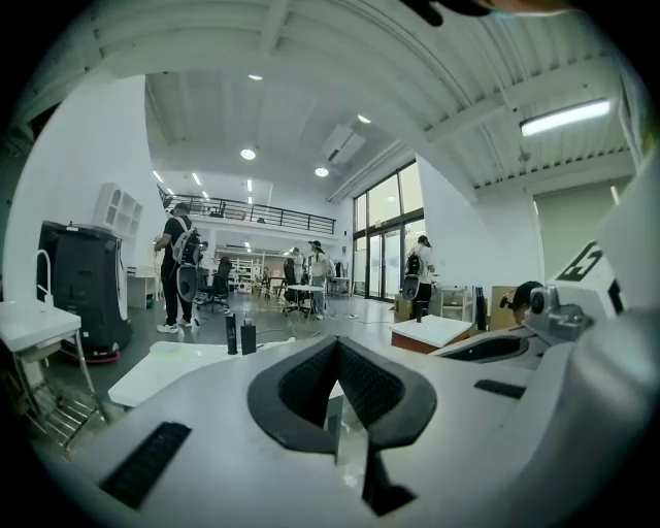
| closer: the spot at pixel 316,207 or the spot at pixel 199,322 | The spot at pixel 199,322. |
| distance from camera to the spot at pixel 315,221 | 20 feet. |
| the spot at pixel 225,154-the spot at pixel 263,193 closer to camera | The spot at pixel 225,154. |
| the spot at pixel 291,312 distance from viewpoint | 10 feet. |
